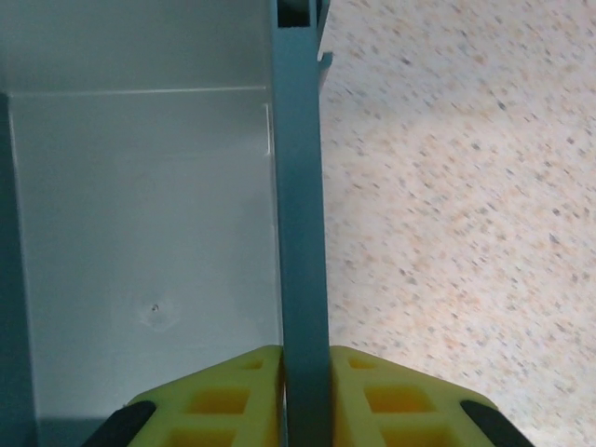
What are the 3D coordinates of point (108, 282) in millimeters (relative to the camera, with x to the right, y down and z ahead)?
(-96, 28, 181)

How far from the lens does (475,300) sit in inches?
7.90

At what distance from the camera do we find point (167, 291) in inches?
7.18

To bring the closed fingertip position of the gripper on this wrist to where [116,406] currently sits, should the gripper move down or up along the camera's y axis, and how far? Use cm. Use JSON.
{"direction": "down", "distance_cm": 5.7}

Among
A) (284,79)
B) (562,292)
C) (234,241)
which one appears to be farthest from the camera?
(562,292)

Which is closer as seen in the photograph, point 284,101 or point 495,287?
point 284,101

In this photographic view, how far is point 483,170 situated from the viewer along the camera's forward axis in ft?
0.65

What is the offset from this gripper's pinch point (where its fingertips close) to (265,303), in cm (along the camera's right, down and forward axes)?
(-1.8, 0.4, 9.1)

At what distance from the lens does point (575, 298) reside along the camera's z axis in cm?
20.4

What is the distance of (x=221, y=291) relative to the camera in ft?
0.60

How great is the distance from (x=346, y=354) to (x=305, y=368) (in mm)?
14

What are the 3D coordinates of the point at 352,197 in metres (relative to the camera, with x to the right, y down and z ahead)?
(0.028, -0.016, 0.194)

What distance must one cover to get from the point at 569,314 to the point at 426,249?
92 millimetres

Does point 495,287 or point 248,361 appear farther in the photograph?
point 495,287

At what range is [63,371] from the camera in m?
0.18

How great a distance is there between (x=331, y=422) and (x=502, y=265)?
167mm

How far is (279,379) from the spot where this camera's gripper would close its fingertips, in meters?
0.02

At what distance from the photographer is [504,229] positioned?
0.20m

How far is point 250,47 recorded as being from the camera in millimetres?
146

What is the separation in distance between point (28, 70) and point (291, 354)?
171 millimetres

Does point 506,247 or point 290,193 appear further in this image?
point 506,247

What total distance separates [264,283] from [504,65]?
17.4cm

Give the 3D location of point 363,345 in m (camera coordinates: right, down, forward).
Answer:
(0.035, 0.064, 0.198)

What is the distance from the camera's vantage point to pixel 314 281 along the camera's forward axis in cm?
7.2

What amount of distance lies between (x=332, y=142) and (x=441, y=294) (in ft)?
0.33

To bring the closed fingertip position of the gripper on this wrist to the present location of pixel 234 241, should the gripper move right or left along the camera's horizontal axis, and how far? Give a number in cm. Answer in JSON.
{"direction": "left", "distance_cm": 3.4}

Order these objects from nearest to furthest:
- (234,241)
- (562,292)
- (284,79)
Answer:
(284,79) → (234,241) → (562,292)
